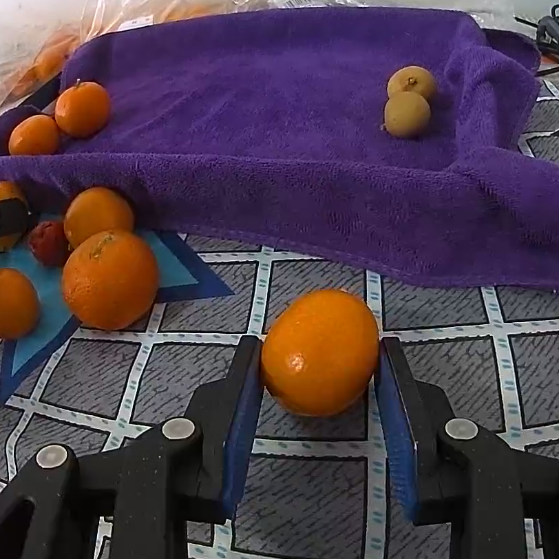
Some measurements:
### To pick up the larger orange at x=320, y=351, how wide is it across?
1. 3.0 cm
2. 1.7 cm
1.

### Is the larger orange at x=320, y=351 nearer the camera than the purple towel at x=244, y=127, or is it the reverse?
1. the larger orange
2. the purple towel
1.

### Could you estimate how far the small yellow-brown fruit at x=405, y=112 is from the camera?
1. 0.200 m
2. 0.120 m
1.

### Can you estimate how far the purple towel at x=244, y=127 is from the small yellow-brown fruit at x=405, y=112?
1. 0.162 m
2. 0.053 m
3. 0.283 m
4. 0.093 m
4.

